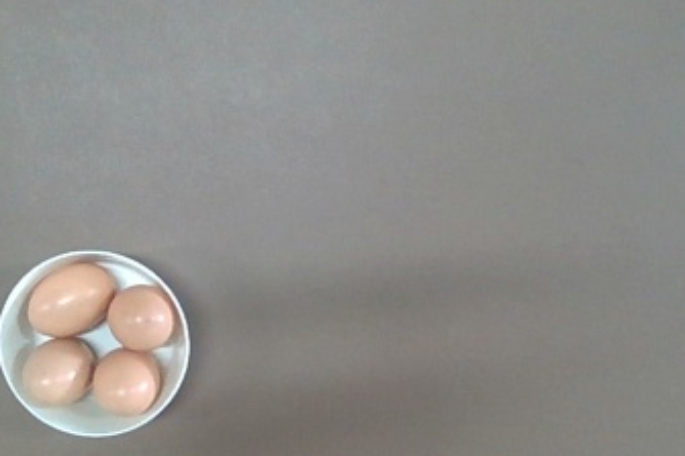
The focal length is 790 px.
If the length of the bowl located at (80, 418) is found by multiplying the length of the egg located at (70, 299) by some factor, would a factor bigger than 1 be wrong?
no
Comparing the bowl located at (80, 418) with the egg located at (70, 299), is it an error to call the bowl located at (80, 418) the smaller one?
yes
